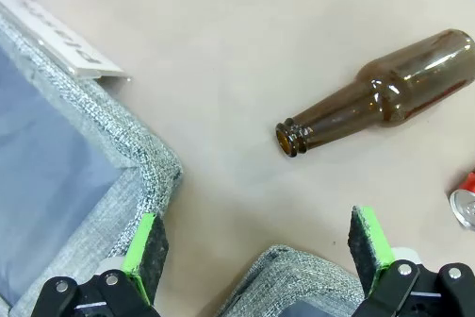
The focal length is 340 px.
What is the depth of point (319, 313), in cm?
24.5
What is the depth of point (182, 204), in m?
0.25
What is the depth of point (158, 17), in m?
0.26
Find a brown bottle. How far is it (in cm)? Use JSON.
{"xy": [395, 87], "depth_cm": 23.9}
